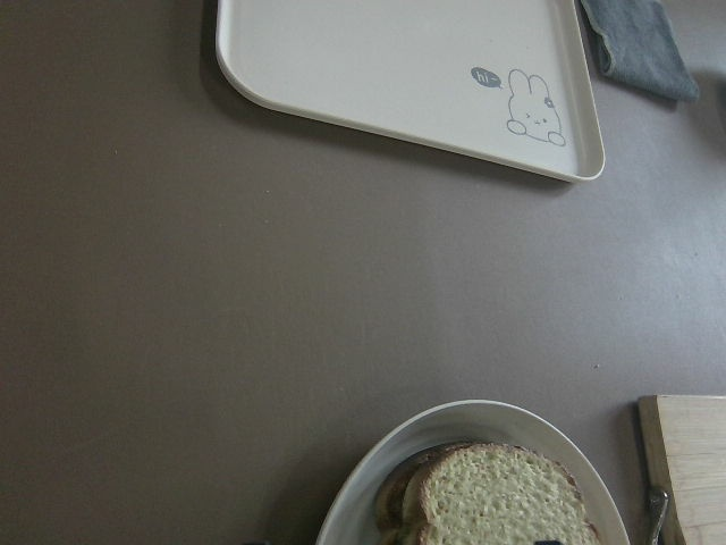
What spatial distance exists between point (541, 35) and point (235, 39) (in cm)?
27.7

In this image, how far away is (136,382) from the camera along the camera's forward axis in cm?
23.9

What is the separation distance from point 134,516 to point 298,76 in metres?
0.254

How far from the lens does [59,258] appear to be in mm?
239

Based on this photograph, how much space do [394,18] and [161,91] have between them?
7.19 inches

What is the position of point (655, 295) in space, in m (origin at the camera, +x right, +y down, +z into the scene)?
(0.233, 0.016, 0.421)

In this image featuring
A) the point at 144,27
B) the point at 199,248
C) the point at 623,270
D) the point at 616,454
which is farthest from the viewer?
the point at 623,270

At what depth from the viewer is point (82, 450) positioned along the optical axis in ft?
0.729

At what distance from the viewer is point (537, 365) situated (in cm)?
34.6

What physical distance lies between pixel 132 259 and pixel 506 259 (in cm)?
23.5

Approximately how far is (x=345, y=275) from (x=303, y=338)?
0.046 m

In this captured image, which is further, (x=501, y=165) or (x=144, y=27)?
(x=501, y=165)

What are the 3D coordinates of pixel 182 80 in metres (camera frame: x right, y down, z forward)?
(-0.100, -0.108, 0.292)

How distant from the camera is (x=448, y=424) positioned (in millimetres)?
285

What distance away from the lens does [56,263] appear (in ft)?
0.781

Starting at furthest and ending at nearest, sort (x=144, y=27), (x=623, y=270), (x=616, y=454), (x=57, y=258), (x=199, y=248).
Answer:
1. (x=623, y=270)
2. (x=616, y=454)
3. (x=144, y=27)
4. (x=199, y=248)
5. (x=57, y=258)

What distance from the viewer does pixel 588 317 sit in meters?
0.380

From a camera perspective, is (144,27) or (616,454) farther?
(616,454)

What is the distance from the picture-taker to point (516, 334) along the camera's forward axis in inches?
13.61

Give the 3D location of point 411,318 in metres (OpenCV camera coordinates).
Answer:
(0.028, 0.025, 0.313)

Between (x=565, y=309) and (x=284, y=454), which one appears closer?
(x=284, y=454)

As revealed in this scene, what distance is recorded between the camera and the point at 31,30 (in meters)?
0.263

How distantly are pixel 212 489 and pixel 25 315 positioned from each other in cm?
11.2
